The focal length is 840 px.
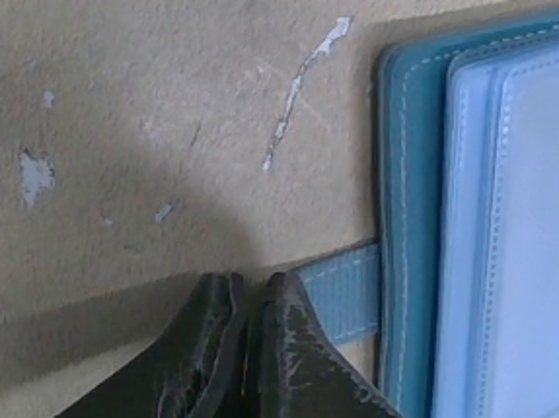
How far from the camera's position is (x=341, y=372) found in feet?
0.321

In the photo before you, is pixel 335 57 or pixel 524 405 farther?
pixel 524 405

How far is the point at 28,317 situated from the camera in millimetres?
139

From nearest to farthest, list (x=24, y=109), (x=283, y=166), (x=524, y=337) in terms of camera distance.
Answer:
(x=24, y=109) → (x=283, y=166) → (x=524, y=337)

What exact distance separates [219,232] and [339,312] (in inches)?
1.29

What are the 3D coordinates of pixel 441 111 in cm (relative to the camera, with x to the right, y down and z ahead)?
(2.9, -1.8, 15.1)

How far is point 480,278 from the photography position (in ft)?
0.547

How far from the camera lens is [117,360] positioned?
0.494 ft

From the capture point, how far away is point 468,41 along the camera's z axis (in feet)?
0.492

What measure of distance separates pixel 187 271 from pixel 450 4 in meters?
0.067

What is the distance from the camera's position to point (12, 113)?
0.405 feet

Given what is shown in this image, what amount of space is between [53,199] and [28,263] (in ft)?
0.037

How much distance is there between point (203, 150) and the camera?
14.0cm

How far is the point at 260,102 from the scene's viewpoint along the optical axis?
14.1 centimetres

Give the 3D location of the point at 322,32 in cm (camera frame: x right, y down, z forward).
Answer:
(0.7, -3.0, 14.1)

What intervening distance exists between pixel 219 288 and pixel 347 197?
1.48 inches

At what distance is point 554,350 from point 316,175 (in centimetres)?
7.5

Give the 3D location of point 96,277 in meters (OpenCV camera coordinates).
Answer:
(-0.030, 0.011, 0.141)

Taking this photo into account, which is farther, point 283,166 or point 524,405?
point 524,405

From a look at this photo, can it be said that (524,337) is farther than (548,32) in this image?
Yes

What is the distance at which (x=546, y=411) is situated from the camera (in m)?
0.196

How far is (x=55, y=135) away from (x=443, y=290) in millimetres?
80

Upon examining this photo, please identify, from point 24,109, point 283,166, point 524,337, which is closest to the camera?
point 24,109
